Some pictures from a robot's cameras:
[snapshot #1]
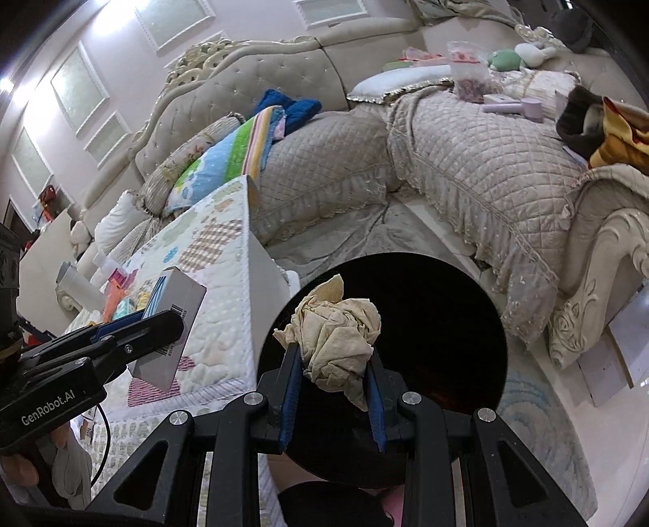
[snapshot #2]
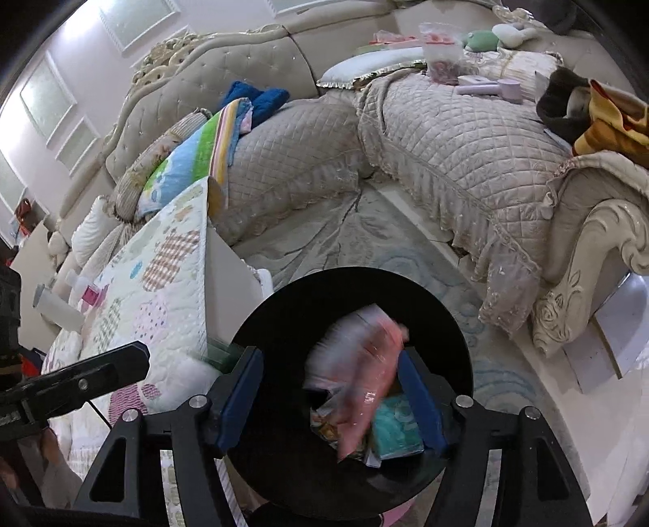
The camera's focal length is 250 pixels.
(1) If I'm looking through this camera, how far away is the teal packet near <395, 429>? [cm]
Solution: 23.7 cm
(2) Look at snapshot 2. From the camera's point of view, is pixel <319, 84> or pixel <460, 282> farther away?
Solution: Pixel <319, 84>
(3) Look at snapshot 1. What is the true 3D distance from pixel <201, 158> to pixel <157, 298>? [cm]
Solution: 110.2 cm
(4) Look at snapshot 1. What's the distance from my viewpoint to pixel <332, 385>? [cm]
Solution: 9.9 cm
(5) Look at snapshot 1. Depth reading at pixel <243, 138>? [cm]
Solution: 90.1 cm
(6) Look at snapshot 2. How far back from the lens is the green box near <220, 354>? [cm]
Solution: 21.4 cm
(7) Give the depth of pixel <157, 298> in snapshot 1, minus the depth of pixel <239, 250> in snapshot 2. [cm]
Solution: -96.2 cm
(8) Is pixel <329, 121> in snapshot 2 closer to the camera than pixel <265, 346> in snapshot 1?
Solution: No
